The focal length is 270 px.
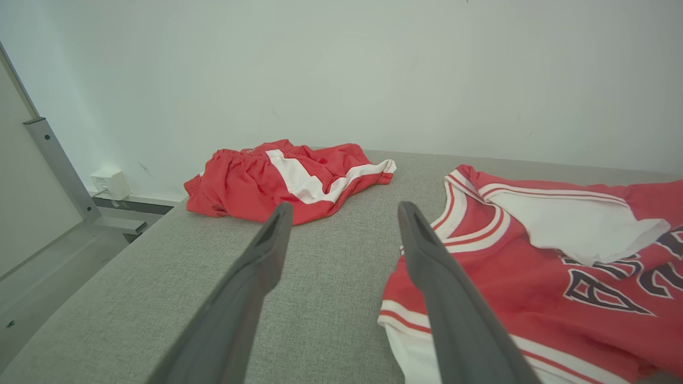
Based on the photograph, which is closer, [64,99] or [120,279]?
[120,279]

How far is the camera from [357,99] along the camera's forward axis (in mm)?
563

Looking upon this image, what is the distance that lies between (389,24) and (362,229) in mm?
422

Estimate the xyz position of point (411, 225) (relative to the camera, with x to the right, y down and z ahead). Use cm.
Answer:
(2.4, 1.1, 9.1)

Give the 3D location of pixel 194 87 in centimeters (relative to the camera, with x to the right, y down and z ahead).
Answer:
(-34.9, -24.9, 61.0)

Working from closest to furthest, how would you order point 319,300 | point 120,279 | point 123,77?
point 319,300 → point 120,279 → point 123,77

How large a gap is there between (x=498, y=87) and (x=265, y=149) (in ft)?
1.506

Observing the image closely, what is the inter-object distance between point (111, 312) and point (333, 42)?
533 millimetres

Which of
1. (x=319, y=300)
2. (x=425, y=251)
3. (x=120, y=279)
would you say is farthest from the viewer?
(x=120, y=279)

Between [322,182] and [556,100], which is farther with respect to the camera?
[556,100]

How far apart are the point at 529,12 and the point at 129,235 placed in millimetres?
1047

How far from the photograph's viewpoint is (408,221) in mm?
93

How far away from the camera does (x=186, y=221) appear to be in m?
0.309

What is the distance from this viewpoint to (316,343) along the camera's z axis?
0.185 meters

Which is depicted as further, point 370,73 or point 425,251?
point 370,73

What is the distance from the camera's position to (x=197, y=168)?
28.52 inches

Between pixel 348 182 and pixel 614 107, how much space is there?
57.5cm

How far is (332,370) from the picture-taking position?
172 mm

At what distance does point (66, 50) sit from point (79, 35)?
0.227ft

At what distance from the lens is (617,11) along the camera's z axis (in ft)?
1.350

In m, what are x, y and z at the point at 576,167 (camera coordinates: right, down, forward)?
(0.369, -0.039, 0.401)

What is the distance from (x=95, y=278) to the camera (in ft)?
0.826

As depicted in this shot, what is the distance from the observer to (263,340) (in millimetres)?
189
